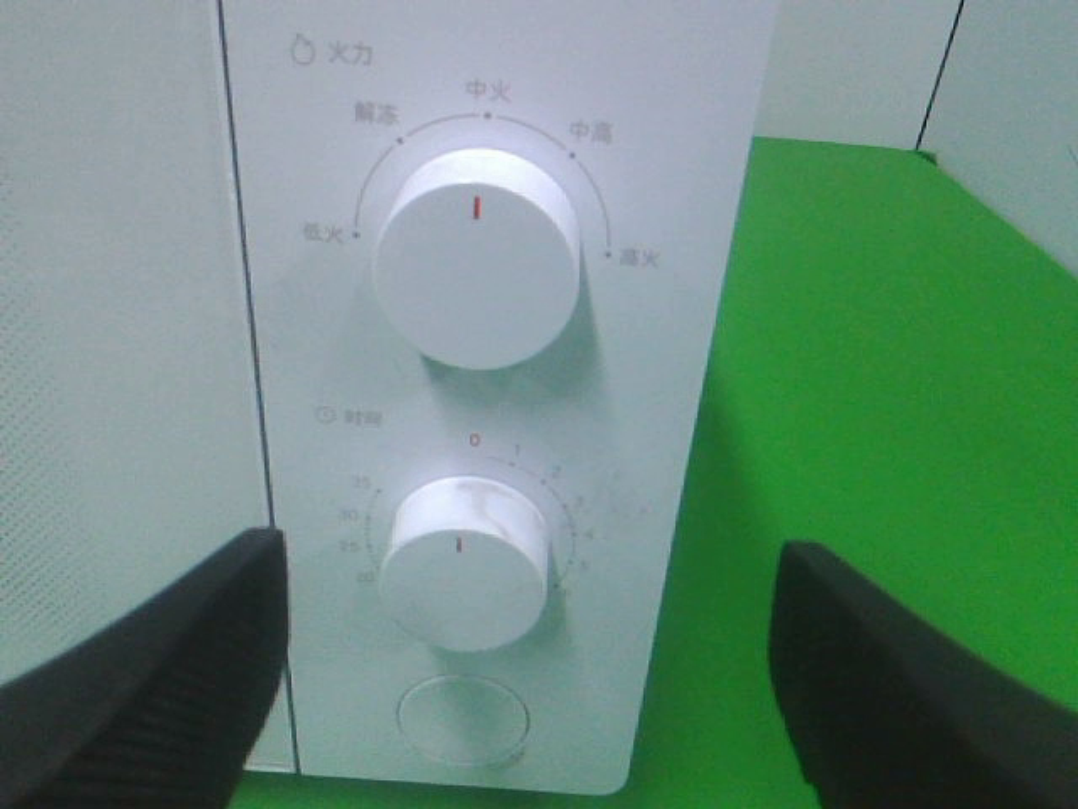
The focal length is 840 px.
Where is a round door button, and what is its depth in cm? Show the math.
Position in the image: (458, 717)
Edges: (398, 723), (528, 723)
Span in pixels = 528 - 398 = 130 px
Real span ≈ 3.4 cm
Distance = focal length * real span / span in pixels = 840 * 3.4 / 130 = 22.0 cm
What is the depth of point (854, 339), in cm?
52.1
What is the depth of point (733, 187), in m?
0.158
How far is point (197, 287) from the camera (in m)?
0.166
